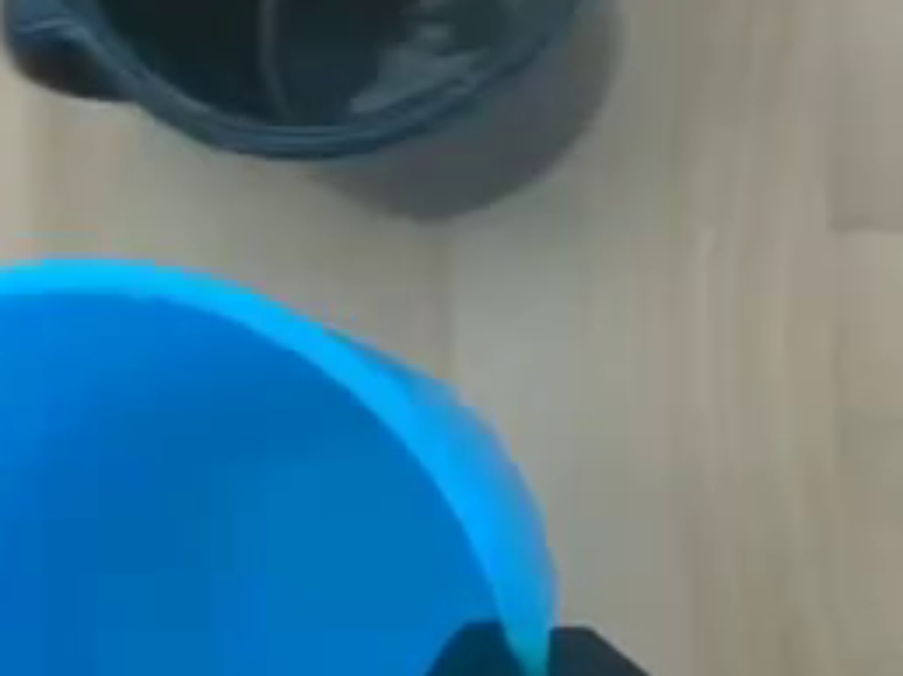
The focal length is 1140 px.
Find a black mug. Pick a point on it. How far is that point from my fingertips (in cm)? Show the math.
Where the fingertips would meet: at (535, 665), depth ≈ 10.9 cm
Black mug: at (330, 1), depth ≈ 28.5 cm
Ahead = object depth - fingertip depth = 28.5 - 10.9 = 17.6 cm
Right of the fingertips ≈ -3.4 cm
Down from the fingertips ≈ -13.7 cm
Total distance = sqrt(ahead^2 + right^2 + down^2) = sqrt(17.6^2 + (-3.4)^2 + (-13.7)^2) = 22.6 cm
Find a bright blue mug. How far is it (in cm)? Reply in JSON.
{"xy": [110, 530], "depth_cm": 15.2}
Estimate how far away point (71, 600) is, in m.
0.152
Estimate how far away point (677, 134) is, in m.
0.265
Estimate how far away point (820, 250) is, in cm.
25.8
